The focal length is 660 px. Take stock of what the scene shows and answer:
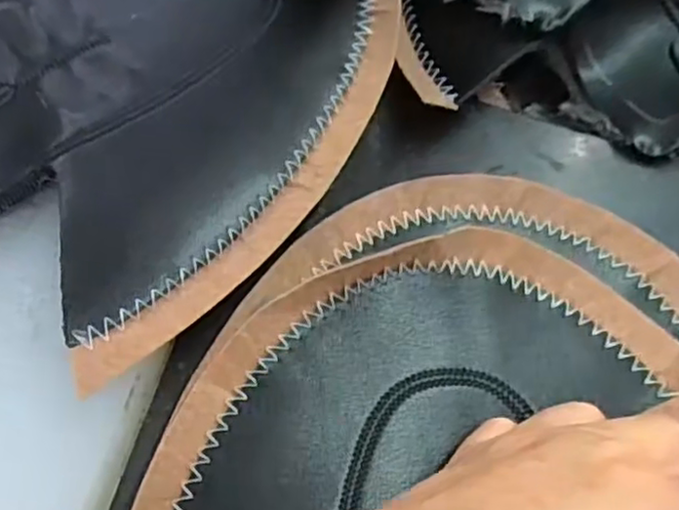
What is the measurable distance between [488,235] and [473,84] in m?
0.083

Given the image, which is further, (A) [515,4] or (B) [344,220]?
(A) [515,4]

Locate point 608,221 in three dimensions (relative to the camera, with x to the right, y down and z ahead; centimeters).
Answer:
(9.5, -1.1, 26.7)

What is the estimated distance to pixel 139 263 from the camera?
0.856ft

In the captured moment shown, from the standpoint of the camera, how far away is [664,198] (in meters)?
0.295

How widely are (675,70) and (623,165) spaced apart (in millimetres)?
45

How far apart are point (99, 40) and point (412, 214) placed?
14.1 cm

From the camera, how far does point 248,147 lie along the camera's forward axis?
300mm

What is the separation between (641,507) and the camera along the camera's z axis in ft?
0.482

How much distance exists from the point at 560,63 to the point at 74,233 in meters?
0.224

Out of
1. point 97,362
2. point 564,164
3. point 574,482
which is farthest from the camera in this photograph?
point 564,164

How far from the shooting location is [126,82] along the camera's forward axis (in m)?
0.256

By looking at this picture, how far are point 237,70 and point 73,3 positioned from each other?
7.2 centimetres

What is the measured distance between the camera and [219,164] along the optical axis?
291mm

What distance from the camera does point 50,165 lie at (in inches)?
8.82

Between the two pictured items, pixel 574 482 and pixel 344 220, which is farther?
pixel 344 220

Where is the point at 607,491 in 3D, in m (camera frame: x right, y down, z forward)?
(0.056, 0.051, 0.148)

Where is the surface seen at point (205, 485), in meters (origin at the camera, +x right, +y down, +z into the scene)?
(-0.043, 0.073, 0.199)

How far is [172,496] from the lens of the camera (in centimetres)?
19.5

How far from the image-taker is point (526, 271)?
244 mm

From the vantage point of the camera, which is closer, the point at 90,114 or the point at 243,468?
the point at 243,468

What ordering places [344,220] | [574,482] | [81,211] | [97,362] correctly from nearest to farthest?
[574,482], [97,362], [81,211], [344,220]

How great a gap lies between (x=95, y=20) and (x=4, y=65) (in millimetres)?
41
